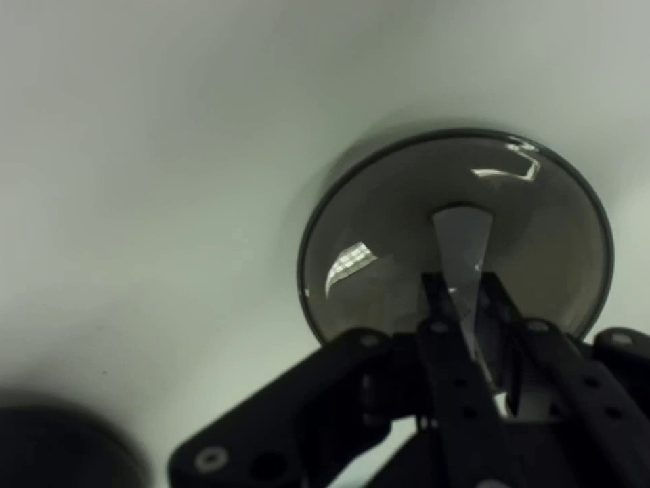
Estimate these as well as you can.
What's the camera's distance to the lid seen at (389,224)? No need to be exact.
About 0.18 m.
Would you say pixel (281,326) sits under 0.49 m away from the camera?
Yes.
